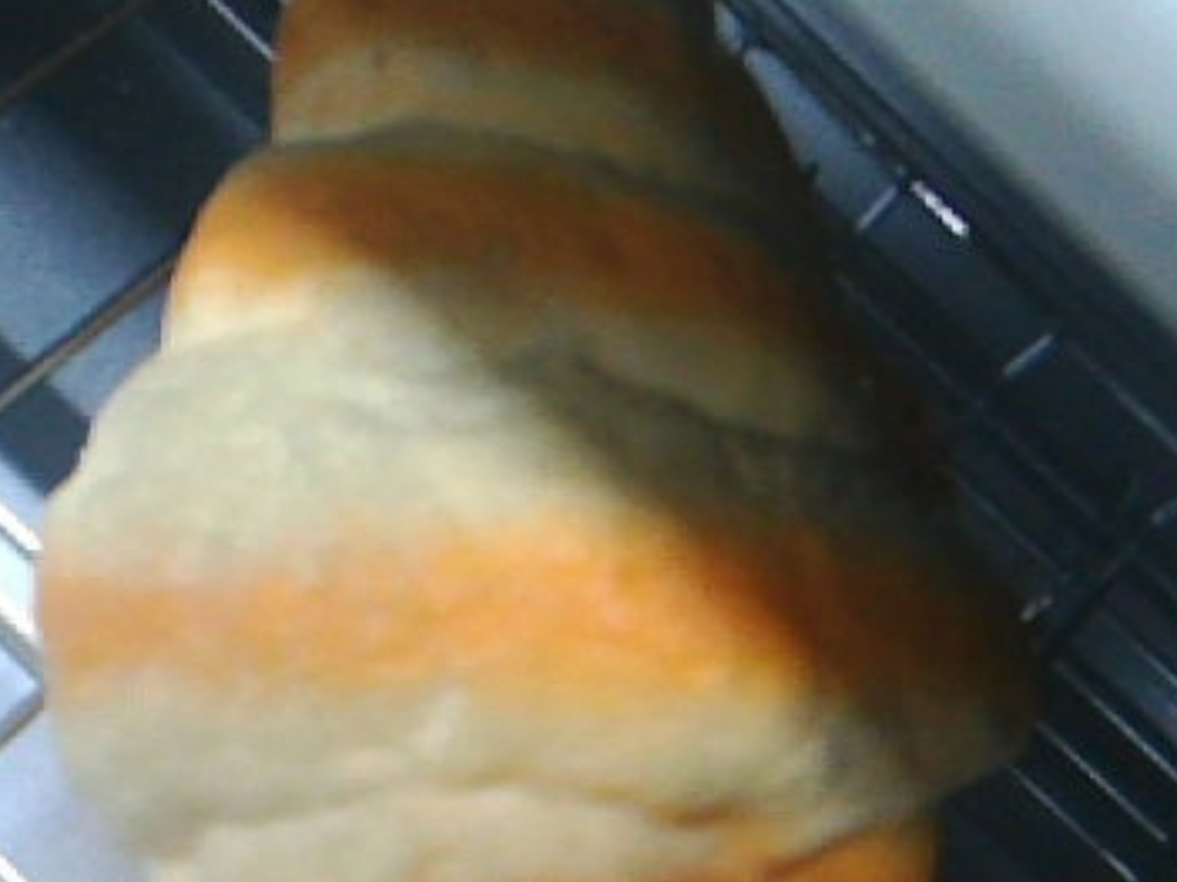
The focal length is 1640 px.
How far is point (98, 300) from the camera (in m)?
0.208
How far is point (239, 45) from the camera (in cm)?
22.8
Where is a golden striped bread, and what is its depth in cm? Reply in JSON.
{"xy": [531, 642], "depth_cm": 10.8}
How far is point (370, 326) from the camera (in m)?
0.125
